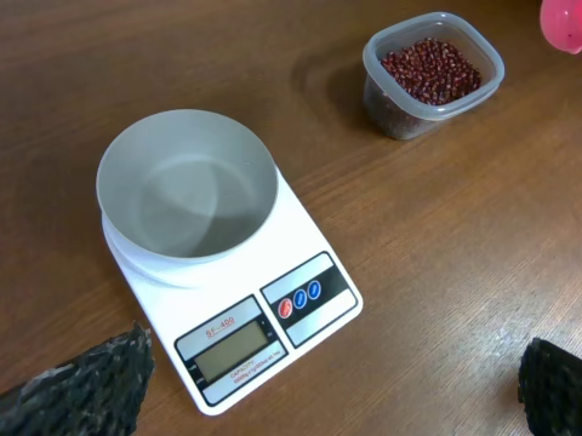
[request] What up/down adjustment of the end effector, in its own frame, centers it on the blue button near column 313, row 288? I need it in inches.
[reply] Move the gripper 5 inches down.
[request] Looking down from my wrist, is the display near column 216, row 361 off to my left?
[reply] yes
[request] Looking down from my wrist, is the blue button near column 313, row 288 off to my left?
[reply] yes
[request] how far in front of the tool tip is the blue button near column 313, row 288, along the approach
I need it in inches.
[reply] Still 8 inches.
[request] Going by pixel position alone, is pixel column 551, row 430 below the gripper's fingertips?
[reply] Yes.
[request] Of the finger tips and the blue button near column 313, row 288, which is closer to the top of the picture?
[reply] The blue button near column 313, row 288 is nearer the top of the picture than the finger tips.
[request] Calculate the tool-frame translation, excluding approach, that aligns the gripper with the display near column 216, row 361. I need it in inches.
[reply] It's 4 inches left and 6 inches down.
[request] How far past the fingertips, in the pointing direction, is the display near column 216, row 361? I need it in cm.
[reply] 14 centimetres forward.
